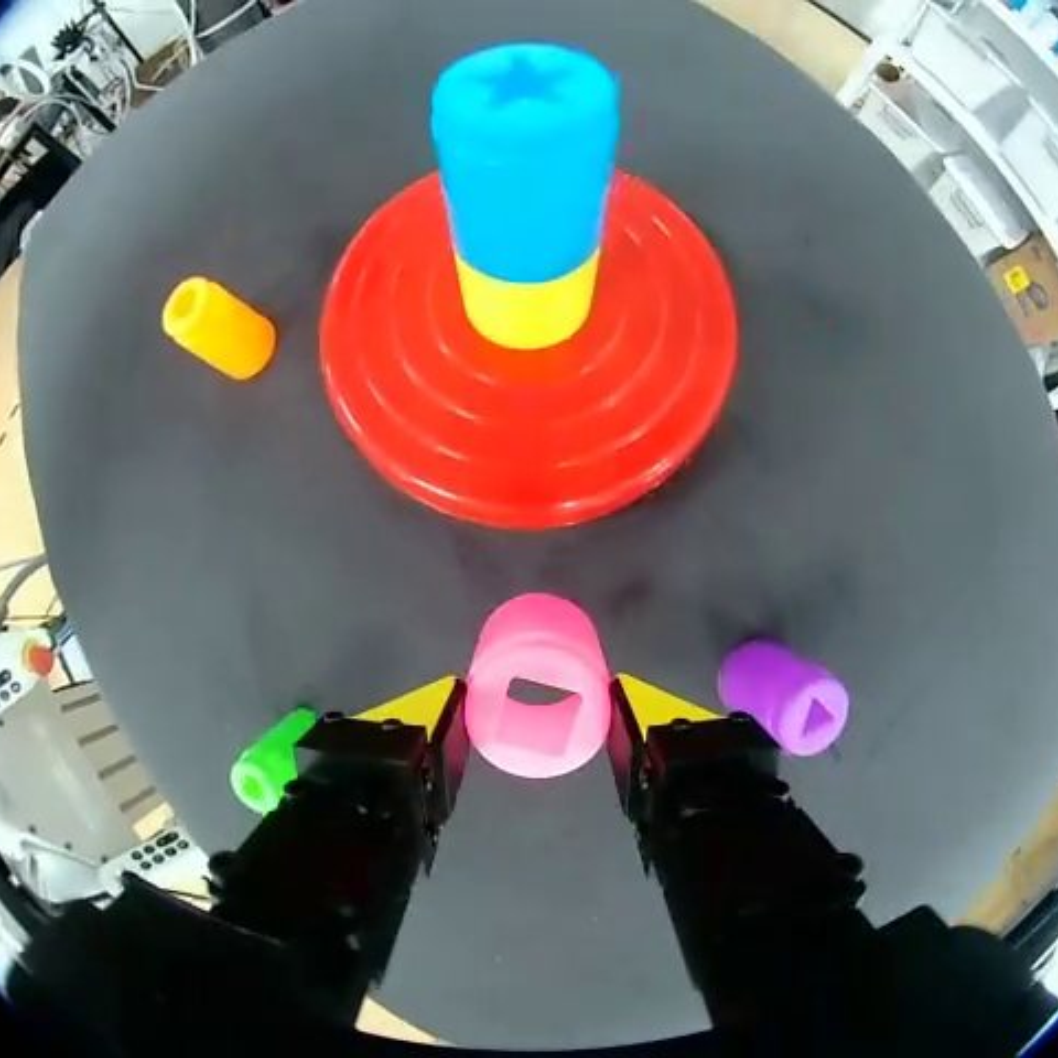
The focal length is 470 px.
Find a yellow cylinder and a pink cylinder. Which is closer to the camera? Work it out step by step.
Yellow cylinder: pixel (210, 320), depth ≈ 13.5 cm
Pink cylinder: pixel (538, 638), depth ≈ 10.0 cm
Compare the depths: 10.0 < 13.5
Closer: pink cylinder
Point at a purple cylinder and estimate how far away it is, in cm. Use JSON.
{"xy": [792, 695], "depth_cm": 13.0}
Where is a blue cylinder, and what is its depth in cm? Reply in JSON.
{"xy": [547, 219], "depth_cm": 9.0}
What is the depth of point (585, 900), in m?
0.174
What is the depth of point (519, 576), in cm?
17.9
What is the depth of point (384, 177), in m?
0.185
